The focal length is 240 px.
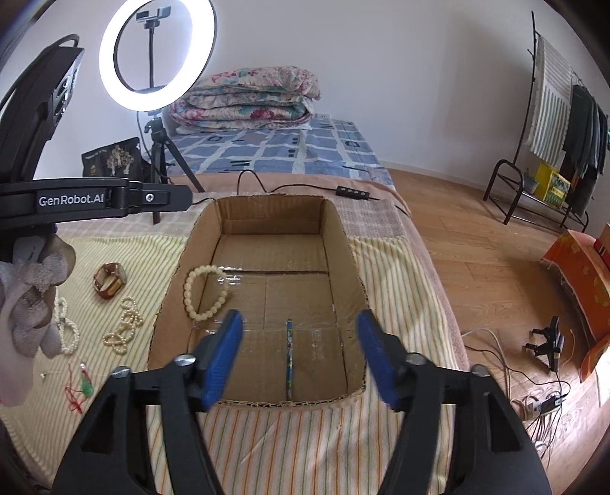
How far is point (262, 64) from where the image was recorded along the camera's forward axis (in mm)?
1122

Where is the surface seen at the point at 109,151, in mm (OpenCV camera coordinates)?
(-448, -240, 378)

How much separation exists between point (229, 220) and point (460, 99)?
1.744 metres

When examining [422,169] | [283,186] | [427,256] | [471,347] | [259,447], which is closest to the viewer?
[259,447]

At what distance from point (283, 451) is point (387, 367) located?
147 millimetres

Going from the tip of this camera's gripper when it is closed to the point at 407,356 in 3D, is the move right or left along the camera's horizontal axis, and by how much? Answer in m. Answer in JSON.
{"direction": "right", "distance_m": 0.039}

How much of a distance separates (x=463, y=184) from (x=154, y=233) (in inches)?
78.73

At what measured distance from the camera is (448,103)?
44.05 inches

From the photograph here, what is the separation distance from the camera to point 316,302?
25.8 centimetres

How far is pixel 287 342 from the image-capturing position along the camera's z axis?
0.709 ft

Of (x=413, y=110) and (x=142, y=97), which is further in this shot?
(x=413, y=110)

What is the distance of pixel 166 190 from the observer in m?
0.128

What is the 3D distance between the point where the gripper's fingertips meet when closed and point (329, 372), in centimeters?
9.9

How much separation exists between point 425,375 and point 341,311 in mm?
170

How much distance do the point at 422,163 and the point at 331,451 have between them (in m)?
1.782

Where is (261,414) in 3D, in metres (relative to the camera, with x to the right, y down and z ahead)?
(-0.033, 0.139, 0.167)

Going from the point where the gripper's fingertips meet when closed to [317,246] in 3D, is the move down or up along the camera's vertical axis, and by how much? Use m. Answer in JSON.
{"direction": "up", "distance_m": 0.045}

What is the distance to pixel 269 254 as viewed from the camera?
309mm

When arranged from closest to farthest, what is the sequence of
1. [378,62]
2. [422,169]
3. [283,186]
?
1. [283,186]
2. [378,62]
3. [422,169]

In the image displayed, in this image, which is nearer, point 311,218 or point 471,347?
point 311,218

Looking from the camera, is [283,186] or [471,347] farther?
[471,347]

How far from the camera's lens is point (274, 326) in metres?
0.230

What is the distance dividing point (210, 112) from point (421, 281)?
1117 mm

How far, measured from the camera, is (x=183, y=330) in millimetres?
198

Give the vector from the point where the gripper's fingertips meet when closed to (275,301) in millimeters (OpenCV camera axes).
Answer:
(-29, 17, 125)

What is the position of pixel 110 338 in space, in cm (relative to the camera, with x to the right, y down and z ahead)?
(-22.7, 10.2, 19.9)

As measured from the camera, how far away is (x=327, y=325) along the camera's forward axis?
0.234 m
